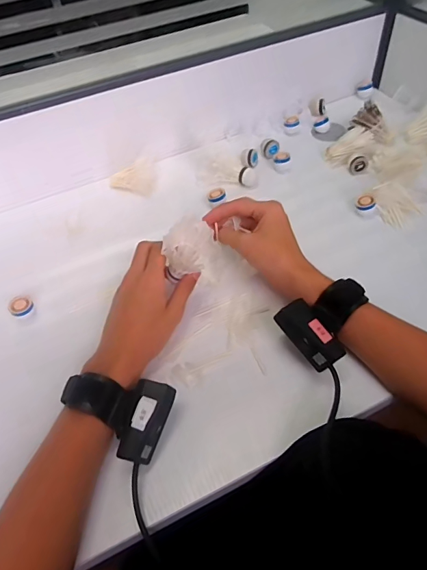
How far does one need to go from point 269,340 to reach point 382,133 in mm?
412

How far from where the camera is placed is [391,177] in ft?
1.932

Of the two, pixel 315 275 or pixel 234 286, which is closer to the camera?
pixel 315 275

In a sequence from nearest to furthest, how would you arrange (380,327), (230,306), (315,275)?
1. (380,327)
2. (315,275)
3. (230,306)

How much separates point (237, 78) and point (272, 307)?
1.433 feet

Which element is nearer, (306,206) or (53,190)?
(306,206)

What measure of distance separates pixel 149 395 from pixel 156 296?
100 millimetres

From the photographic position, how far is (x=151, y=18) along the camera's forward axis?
891 millimetres

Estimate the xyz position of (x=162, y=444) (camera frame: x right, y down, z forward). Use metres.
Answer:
(-0.048, 0.149, 0.378)

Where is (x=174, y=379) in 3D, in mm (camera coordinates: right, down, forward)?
(-41, 98, 420)

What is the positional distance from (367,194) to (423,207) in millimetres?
84

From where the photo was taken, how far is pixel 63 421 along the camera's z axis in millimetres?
360

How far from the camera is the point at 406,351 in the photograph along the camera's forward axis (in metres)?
0.367

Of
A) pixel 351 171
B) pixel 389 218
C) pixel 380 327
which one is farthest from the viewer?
pixel 351 171

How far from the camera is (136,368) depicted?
39.3 centimetres

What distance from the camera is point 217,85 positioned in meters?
0.685

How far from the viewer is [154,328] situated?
408 mm

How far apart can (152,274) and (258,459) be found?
20.3cm

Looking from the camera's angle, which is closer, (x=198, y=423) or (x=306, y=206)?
(x=198, y=423)

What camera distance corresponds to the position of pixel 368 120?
0.633 metres

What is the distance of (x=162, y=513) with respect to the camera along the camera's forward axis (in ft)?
1.135

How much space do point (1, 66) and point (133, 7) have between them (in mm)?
331

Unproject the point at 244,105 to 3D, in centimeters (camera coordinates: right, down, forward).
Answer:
(5.4, -30.9, 69.9)
